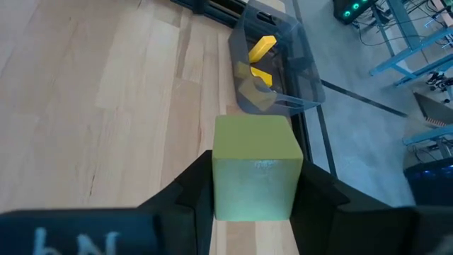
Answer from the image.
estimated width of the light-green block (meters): 0.031
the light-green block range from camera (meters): 0.079
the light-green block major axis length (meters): 0.045
